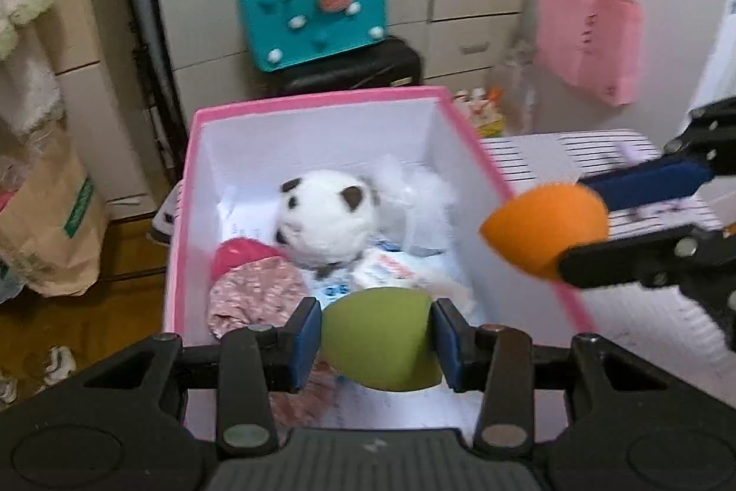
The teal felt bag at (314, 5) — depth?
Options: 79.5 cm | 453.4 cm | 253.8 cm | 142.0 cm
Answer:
79.5 cm
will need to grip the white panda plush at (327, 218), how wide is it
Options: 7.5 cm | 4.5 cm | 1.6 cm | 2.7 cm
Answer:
7.5 cm
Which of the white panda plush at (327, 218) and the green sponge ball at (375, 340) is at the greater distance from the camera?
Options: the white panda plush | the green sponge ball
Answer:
the white panda plush
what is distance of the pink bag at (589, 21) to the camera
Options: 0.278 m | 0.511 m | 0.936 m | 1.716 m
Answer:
0.936 m
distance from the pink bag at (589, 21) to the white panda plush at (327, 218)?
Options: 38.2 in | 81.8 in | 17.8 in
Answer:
38.2 in
